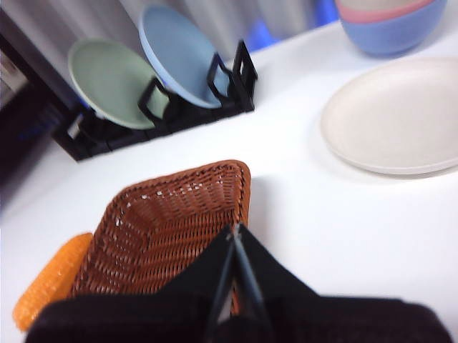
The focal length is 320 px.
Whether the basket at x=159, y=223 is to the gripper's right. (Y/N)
N
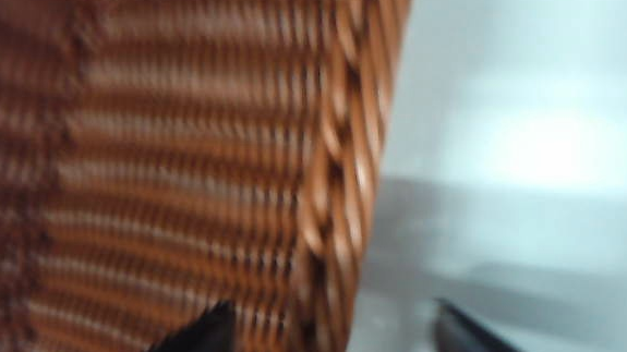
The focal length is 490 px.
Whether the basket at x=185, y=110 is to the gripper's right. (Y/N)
N
